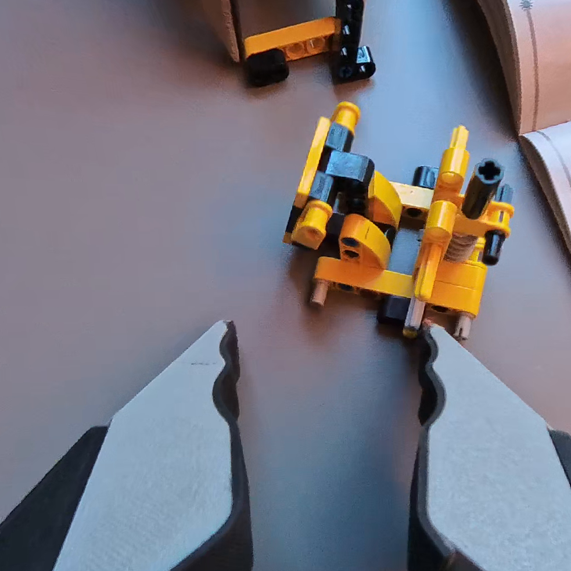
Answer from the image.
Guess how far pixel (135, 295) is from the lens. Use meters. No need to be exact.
about 0.17 m
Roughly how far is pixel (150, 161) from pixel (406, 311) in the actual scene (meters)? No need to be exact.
about 0.11 m
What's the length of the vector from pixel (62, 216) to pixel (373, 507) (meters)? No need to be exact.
about 0.15 m
